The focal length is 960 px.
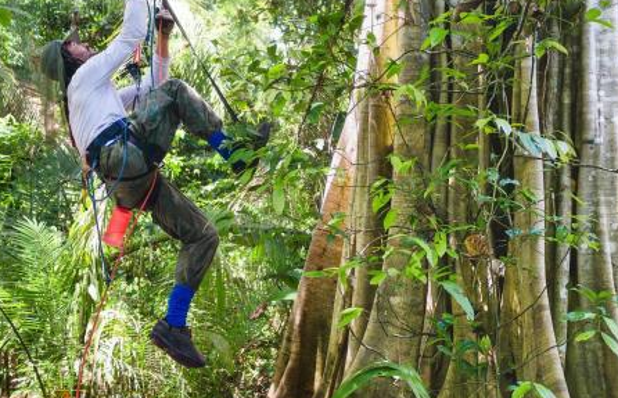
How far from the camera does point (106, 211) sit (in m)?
6.66

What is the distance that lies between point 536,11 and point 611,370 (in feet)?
5.41

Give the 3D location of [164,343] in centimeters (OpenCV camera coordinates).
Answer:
(-74, 74, 498)

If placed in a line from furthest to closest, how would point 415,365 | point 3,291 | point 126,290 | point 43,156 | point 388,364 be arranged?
point 43,156 → point 126,290 → point 3,291 → point 415,365 → point 388,364

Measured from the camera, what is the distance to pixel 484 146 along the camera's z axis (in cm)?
439

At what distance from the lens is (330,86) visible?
13.7 feet

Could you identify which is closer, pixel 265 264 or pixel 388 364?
pixel 388 364

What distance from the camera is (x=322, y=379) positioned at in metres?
5.12

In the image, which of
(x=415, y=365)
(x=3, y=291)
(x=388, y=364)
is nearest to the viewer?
(x=388, y=364)

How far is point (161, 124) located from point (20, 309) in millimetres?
1803

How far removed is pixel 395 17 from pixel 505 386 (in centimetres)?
180

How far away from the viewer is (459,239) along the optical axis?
4.40 m

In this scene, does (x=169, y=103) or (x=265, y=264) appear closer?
(x=169, y=103)

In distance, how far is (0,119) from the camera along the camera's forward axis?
1151 cm

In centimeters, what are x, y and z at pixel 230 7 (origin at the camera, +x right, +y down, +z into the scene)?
(-89, -218, 1089)

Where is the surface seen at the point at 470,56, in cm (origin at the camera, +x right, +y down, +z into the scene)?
(76, -67, 446)

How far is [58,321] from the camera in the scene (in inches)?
243

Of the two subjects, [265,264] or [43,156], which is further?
[43,156]

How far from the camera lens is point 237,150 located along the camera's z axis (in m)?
4.34

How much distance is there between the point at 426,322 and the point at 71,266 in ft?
9.27

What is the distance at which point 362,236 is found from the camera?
15.4 ft

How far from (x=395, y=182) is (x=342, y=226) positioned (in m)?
0.83

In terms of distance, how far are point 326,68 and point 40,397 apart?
11.0 ft
